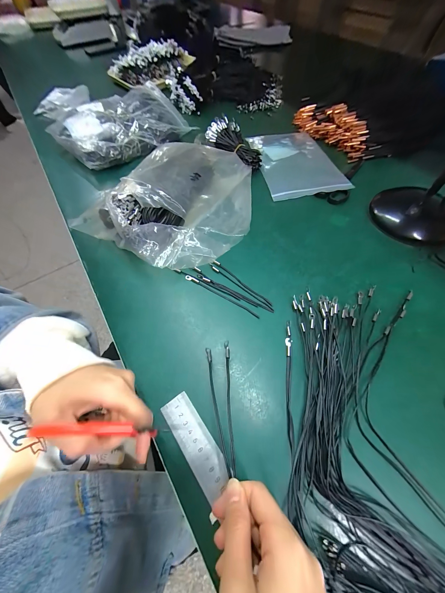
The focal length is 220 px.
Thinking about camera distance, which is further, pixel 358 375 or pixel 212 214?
pixel 212 214

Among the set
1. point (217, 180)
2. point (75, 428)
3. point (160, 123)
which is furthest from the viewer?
point (160, 123)

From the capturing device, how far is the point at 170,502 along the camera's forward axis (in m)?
0.310

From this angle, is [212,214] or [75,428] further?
[212,214]

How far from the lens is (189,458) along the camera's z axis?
0.736 feet

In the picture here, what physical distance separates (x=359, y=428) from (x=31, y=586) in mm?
290

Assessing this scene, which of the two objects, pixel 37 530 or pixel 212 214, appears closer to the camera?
pixel 37 530

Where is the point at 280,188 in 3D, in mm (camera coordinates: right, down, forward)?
(112, -209, 419)

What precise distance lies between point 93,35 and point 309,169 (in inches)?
47.85

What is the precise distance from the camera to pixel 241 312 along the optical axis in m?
0.310

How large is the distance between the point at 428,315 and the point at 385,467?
0.653 feet

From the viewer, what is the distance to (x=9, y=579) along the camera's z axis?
0.455 ft

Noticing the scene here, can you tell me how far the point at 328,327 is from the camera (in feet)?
0.918

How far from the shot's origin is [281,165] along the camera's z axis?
0.468 meters

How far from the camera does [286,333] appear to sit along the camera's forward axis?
287 millimetres

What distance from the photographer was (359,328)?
28.4 centimetres

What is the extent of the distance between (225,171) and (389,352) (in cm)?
41.9

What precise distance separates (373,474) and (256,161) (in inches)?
20.15

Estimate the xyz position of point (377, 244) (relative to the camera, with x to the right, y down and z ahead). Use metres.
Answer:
(0.259, -0.086, 0.362)

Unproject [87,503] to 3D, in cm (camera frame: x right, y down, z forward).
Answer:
(-12.7, 19.6, 20.6)

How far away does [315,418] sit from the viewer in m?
0.234

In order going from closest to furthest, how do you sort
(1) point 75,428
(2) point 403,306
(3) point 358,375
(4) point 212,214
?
(1) point 75,428 → (3) point 358,375 → (2) point 403,306 → (4) point 212,214

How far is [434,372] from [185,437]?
298 millimetres
